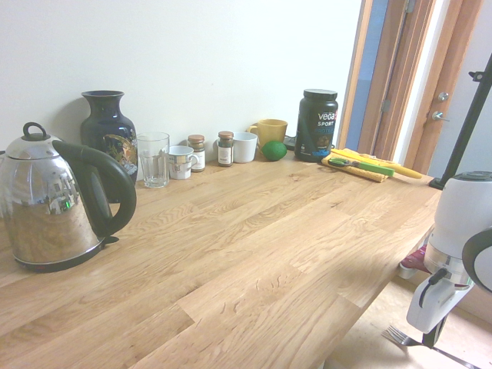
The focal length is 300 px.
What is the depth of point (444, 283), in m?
0.49
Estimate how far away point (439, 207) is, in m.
0.49
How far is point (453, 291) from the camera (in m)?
0.51
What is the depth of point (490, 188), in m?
0.43
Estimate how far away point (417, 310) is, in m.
0.48
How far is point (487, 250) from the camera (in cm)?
36.7
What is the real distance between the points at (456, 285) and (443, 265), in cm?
4.7
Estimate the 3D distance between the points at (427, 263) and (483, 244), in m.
0.16
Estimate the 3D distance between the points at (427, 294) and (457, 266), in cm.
6.7
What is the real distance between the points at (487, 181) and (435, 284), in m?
0.17
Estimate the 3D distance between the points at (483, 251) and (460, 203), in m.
0.10
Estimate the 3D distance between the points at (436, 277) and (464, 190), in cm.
14.4
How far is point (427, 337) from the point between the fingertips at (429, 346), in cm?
2.9
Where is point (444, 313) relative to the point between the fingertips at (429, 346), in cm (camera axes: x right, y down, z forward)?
-2.1, -9.6, -7.6
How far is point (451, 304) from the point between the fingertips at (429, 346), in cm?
12.5
